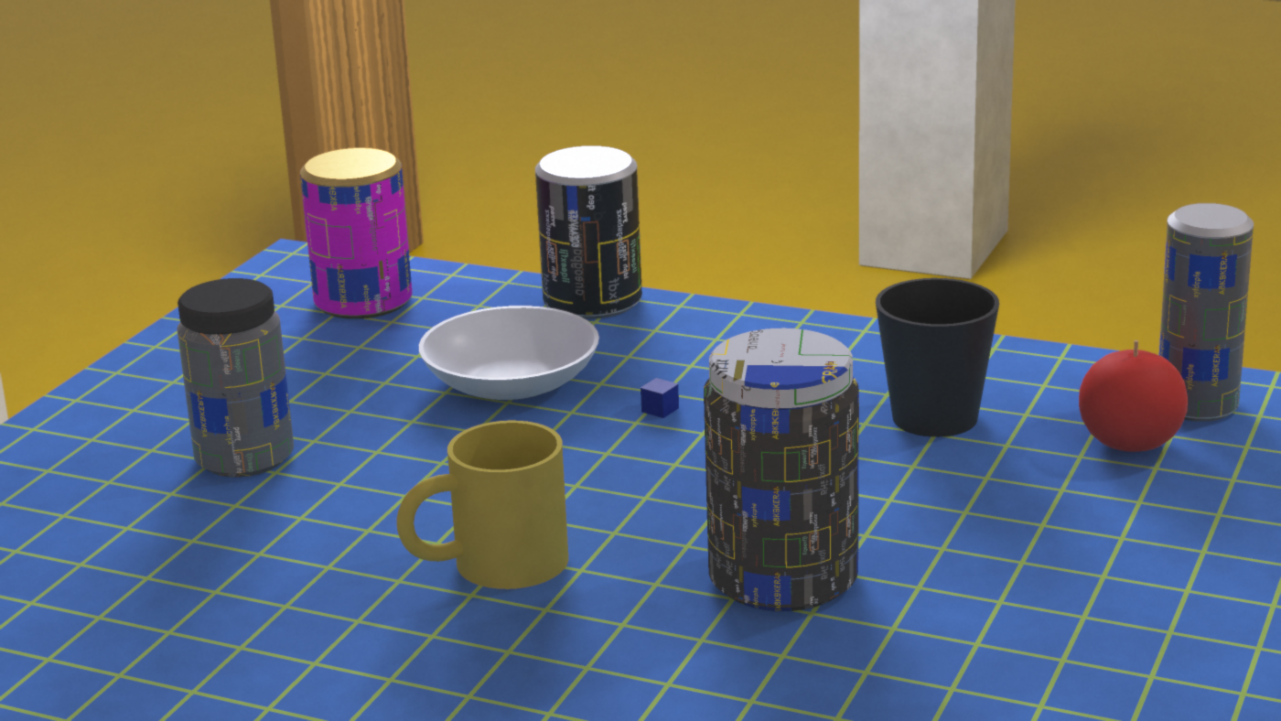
- Depth of the jar at (781, 468) from the viewer, in m?
- 1.23 metres
- Depth of the can at (589, 231) from the viewer, in m?
- 1.63 metres
- Depth of the mug at (499, 506) from the viewer, in m?
- 1.29 metres
